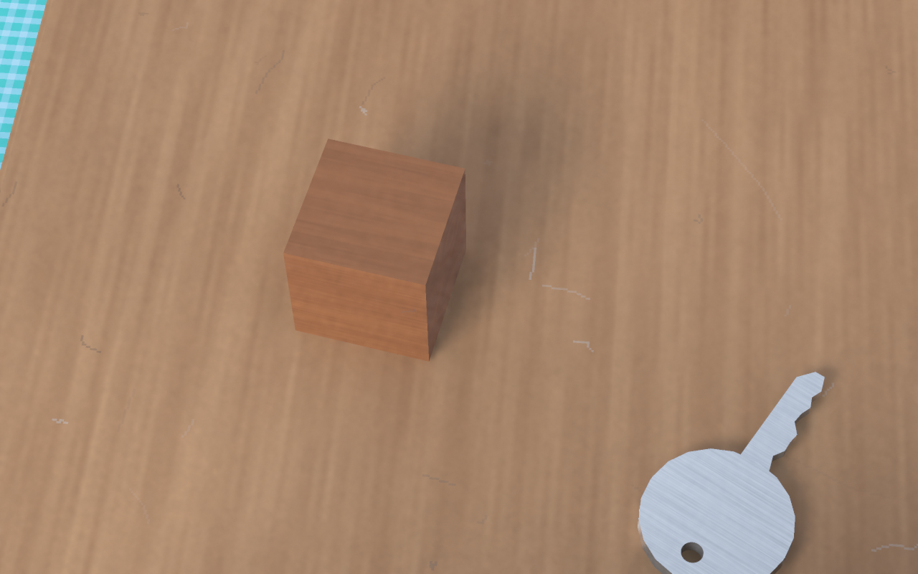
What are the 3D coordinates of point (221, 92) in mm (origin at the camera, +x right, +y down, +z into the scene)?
(-49, -40, 403)

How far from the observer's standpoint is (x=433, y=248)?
0.350 meters

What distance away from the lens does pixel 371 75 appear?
40.5 centimetres

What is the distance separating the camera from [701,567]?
34.1cm

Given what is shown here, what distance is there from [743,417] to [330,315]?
0.079m

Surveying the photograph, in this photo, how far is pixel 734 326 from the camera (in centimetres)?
37.1

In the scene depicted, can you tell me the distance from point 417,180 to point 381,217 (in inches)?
0.41

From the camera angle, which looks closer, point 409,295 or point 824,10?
point 409,295

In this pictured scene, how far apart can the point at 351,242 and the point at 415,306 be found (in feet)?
0.054

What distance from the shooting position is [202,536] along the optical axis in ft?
1.144

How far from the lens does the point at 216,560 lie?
346 millimetres

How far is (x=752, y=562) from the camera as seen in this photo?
0.341 m

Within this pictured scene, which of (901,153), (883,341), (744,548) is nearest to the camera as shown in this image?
(744,548)

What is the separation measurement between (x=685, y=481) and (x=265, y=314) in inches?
3.42

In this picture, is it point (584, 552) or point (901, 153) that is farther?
point (901, 153)

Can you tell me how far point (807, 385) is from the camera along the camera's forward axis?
36.1 cm

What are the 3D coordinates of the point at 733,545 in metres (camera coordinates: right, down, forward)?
(0.048, 0.046, 0.343)

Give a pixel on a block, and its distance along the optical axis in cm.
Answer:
(377,249), 35.0 cm
